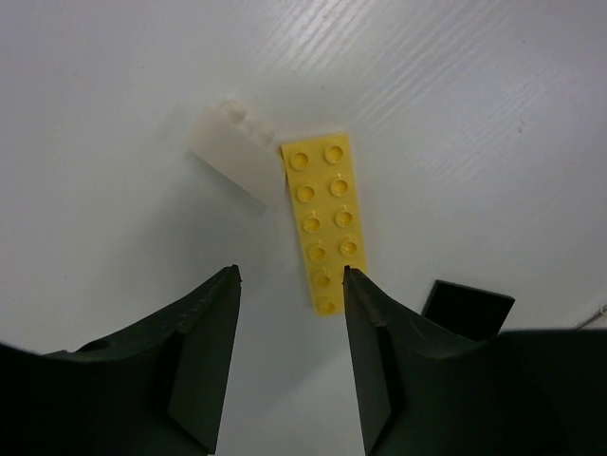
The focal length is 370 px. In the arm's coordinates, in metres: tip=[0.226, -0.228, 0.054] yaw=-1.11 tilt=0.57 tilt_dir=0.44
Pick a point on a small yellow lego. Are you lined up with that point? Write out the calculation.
Small yellow lego: pixel (319, 166)
Spot straight below the gripper: (292, 236)
Offset right in the image ≈ 0.014 m
Offset up in the image ≈ 0.038 m
Image right, in the arm's axes = (cos(yaw), sin(yaw)) = (cos(-1.11), sin(-1.11)) = (0.445, -0.896)
Image up, in the arm's axes = (-sin(yaw), cos(yaw)) = (0.896, 0.445)
Move = offset right · image right + offset up · image up = 0.014 · (0.445, -0.896) + 0.038 · (0.896, 0.445) = (0.040, 0.004) m
Target = tip + move = (0.226, -0.228) + (0.040, 0.004) = (0.266, -0.224) m
Length of the move = √(0.040² + 0.004²) = 0.040 m
Lined up (within 0.02 m)? 0.040 ≥ 0.02, so no
